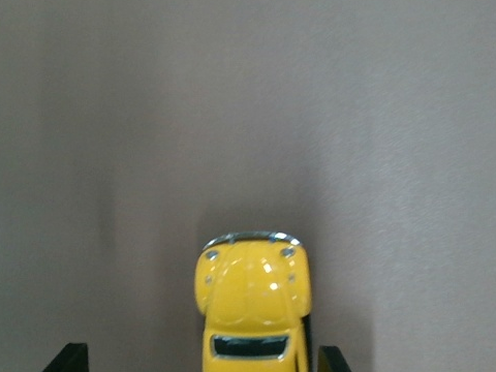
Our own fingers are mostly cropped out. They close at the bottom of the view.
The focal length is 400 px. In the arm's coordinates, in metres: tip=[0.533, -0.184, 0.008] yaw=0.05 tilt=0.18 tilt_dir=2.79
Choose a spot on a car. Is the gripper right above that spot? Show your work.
Car: pixel (253, 345)
Going straight down, the gripper lands at: (204, 355)
Offset right in the image: about 0.022 m
Offset up in the image: about 0.011 m
Image right, in the arm's axes = (cos(yaw), sin(yaw)) = (cos(0.05), sin(0.05)) = (0.999, 0.050)
Image up, in the arm's axes = (-sin(yaw), cos(yaw)) = (-0.050, 0.999)
Move = offset right * image right + offset up * image up = 0.022 * (0.999, 0.050) + 0.011 * (-0.050, 0.999) = (0.021, 0.012) m
New position = tip + move = (0.533, -0.184) + (0.021, 0.012) = (0.554, -0.172) m
Distance to move = sqrt(0.021^2 + 0.012^2) = 0.024 m
Lined up (within 0.02 m)? 0.024 >= 0.02, so no
